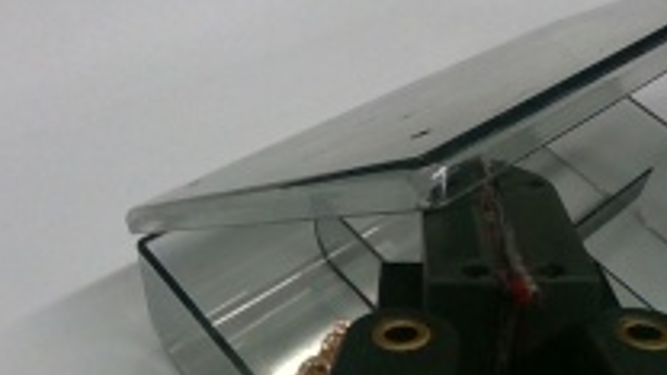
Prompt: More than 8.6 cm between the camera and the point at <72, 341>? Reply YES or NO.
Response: YES.

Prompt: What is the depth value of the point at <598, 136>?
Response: The distance from the camera to the point at <598, 136> is 27.0 cm.

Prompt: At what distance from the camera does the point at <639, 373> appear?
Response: Judging by eye, the point at <639, 373> is 6.4 cm from the camera.

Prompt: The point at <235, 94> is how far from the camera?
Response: The image puts the point at <235, 94> at a depth of 29.4 cm.

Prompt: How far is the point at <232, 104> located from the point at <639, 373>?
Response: The vector from the point at <232, 104> to the point at <639, 373> has a length of 24.2 cm.

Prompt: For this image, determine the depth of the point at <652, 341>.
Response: Along the camera's viewing axis, the point at <652, 341> is 6.9 cm out.

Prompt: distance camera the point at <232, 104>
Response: The point at <232, 104> sits 29.0 cm from the camera.

